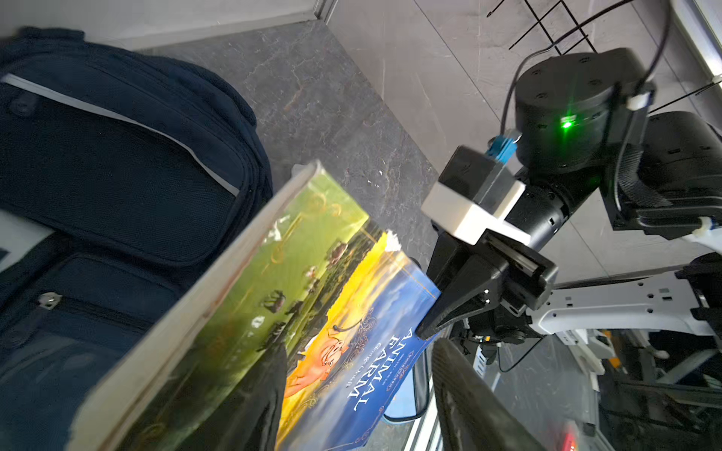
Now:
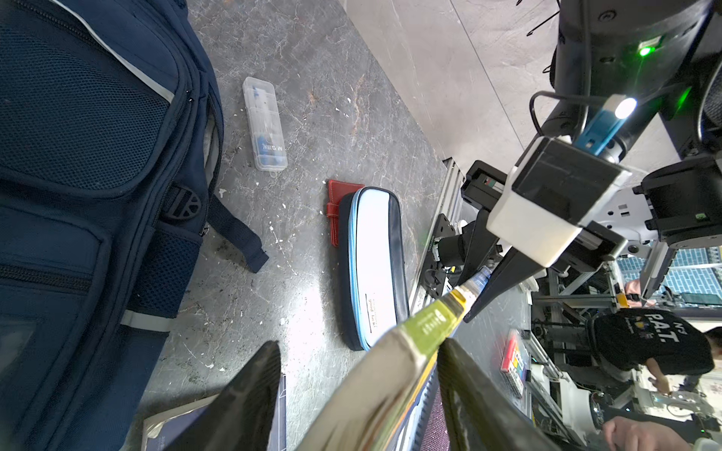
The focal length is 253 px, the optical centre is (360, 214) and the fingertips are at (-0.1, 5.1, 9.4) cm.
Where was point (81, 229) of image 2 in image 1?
[169, 290]
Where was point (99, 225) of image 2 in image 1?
[179, 286]
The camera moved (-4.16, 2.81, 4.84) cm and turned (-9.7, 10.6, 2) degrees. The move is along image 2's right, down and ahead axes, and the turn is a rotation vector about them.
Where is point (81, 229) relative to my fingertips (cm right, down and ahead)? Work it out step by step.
Match in image 1: (169, 290)
Lens distortion: small, but non-square pixels can throw off triangulation
Estimated depth ≈ 18.3 cm
Right of the camera = (x − centre x) × depth ÷ focal length = (81 − 360) × 18.3 ÷ 253 = -20.2 cm
Down from the camera = (y − centre y) × depth ÷ focal length = (229 − 214) × 18.3 ÷ 253 = 1.1 cm
From the fingertips = (right, down, depth) − fingertips = (-20.2, 1.1, 18.3) − (-0.1, 5.1, 9.4) = (-20.1, -4.0, 8.9) cm
Would the fingertips close on that exact spot? no
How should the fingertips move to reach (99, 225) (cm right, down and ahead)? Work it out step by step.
Match in image 1: (179, 286)
Lens distortion: small, but non-square pixels can throw off triangulation
Estimated depth ≈ 19.3 cm
Right of the camera = (x − centre x) × depth ÷ focal length = (99 − 360) × 19.3 ÷ 253 = -19.9 cm
Down from the camera = (y − centre y) × depth ÷ focal length = (225 − 214) × 19.3 ÷ 253 = 0.8 cm
From the fingertips = (right, down, depth) − fingertips = (-19.9, 0.8, 19.3) − (-0.1, 5.1, 9.4) = (-19.8, -4.3, 9.9) cm
Would the fingertips close on that exact spot? no
